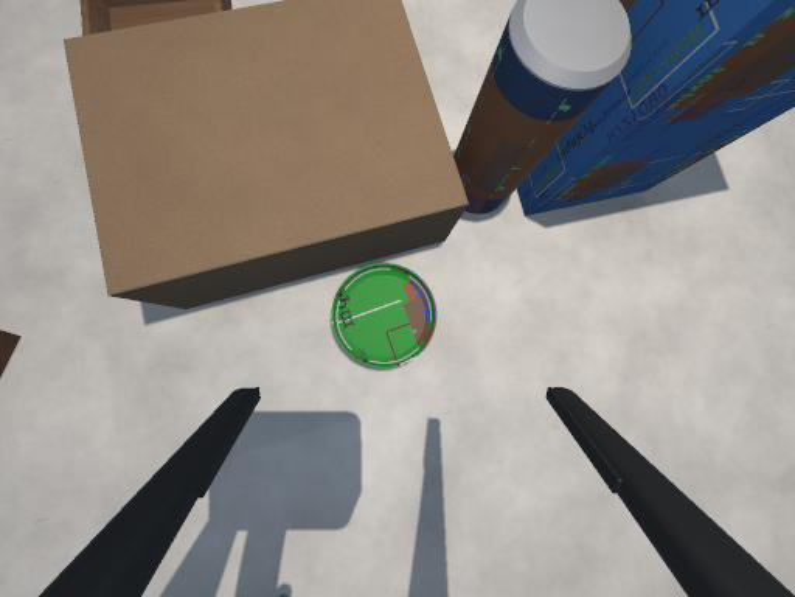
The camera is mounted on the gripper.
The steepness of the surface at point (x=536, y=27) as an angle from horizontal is 0 degrees.
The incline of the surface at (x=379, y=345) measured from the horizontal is 0 degrees.
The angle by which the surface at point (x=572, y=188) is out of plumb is 0 degrees.
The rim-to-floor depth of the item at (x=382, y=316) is 9 mm.
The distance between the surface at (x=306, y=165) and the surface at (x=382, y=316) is 114 mm.
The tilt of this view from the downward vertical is 9 degrees.
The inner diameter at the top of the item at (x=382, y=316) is 74 mm.
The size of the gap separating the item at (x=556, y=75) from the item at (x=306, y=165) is 13 mm.
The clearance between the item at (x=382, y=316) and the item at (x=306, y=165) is 6 mm.
